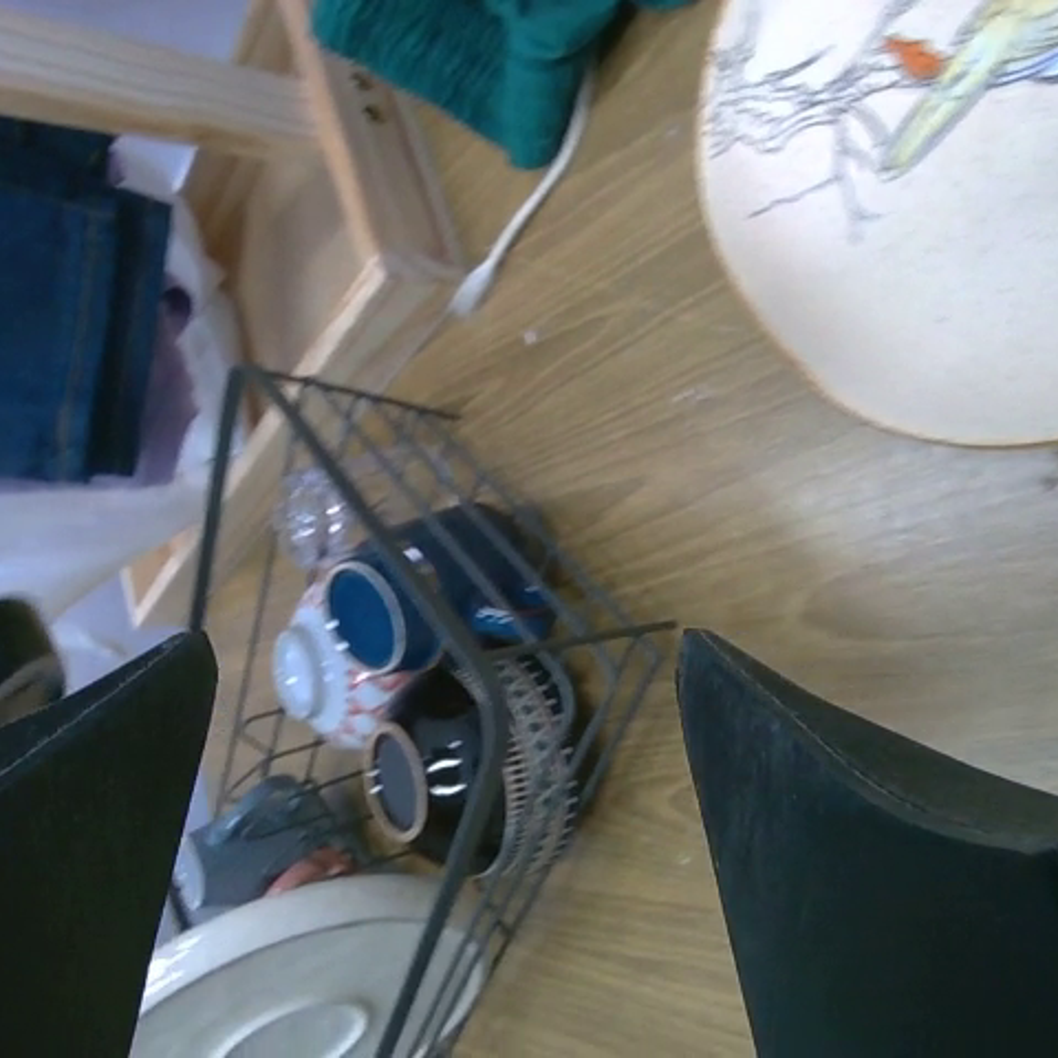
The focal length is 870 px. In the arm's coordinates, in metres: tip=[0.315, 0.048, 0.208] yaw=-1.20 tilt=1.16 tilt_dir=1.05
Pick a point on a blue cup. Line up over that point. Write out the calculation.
Blue cup: at (371, 611)
Spot straight below the gripper: (977, 565)
Gap right in the image ≈ -0.192 m
Gap up in the image ≈ -0.027 m
Image right, in the arm's axes = (cos(yaw), sin(yaw)) = (cos(-1.20), sin(-1.20)) = (0.362, -0.932)
Image up, in the arm's axes = (-sin(yaw), cos(yaw)) = (0.932, 0.362)
Move = gap right × image right + gap up × image up = -0.192 × (0.362, -0.932) + (-0.027) × (0.932, 0.362) = (-0.095, 0.169) m
Target = tip + move = (0.315, 0.048) + (-0.095, 0.169) = (0.220, 0.217) m
Distance to move = √((-0.095)² + 0.169²) = 0.194 m
Lined up already (within 0.02 m)? 0.194 ≥ 0.02, so no
